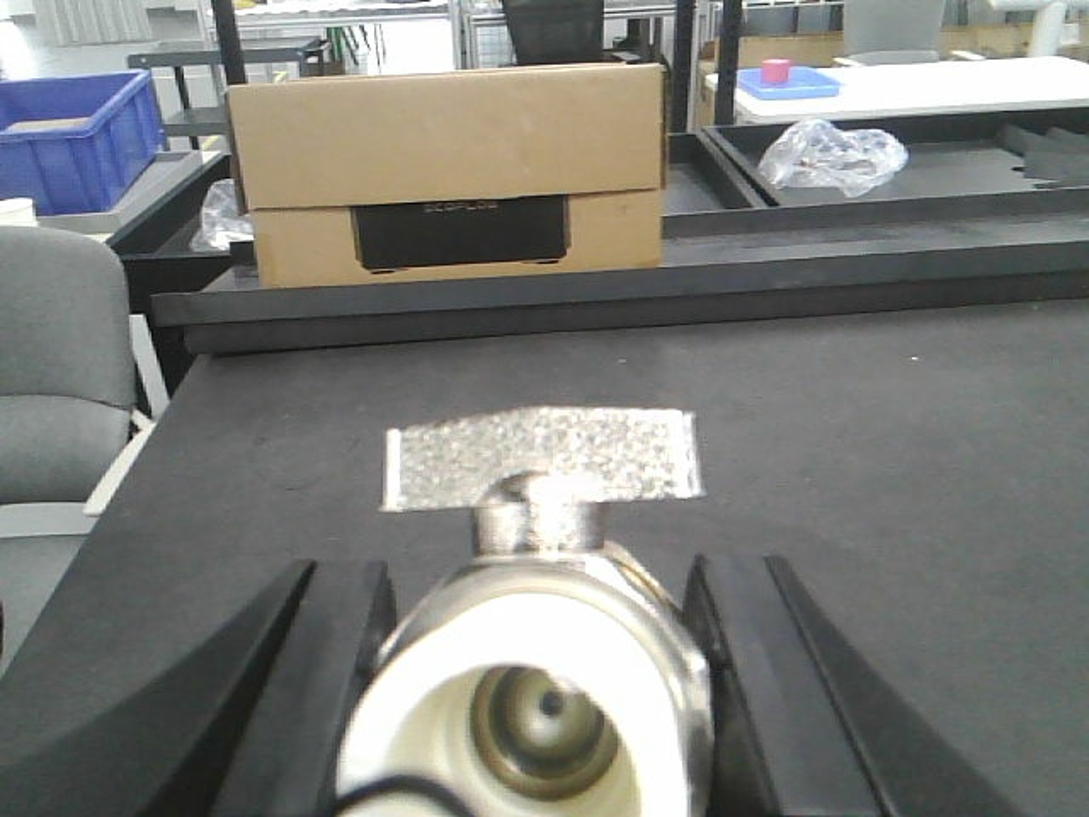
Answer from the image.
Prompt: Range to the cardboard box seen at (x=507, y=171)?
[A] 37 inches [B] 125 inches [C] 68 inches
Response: [A] 37 inches

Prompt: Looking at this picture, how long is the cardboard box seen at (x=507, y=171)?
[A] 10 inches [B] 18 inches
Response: [B] 18 inches

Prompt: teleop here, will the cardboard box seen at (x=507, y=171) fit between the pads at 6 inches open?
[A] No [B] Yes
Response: [A] No

